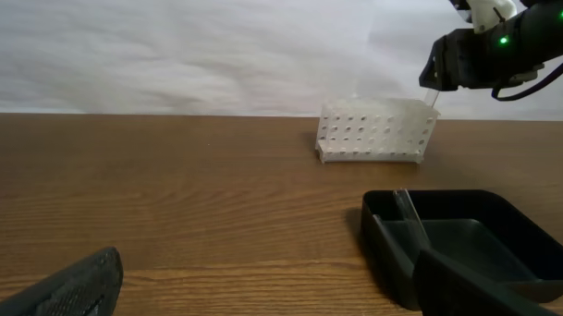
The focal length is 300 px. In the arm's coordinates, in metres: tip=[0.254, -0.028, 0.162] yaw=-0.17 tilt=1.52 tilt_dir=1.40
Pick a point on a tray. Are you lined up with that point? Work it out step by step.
Tray: pixel (388, 238)
Where the gripper would land if lowered vertically: below the picture
Offset right in the picture ≈ 0.126 m
Offset up in the picture ≈ 0.156 m
Picture right, in the arm's axes = (cos(yaw), sin(yaw)) = (cos(-0.17), sin(-0.17)) = (0.986, -0.169)
Picture up, in the arm's axes = (-sin(yaw), cos(yaw)) = (0.169, 0.986)
Move = offset right × picture right + offset up × picture up = 0.126 × (0.986, -0.169) + 0.156 × (0.169, 0.986) = (0.151, 0.133) m
New position = tip + move = (0.254, -0.028) + (0.151, 0.133) = (0.405, 0.105) m
Distance to move = √(0.151² + 0.133²) = 0.201 m
Lined up (within 0.02 m)? 0.201 ≥ 0.02, so no
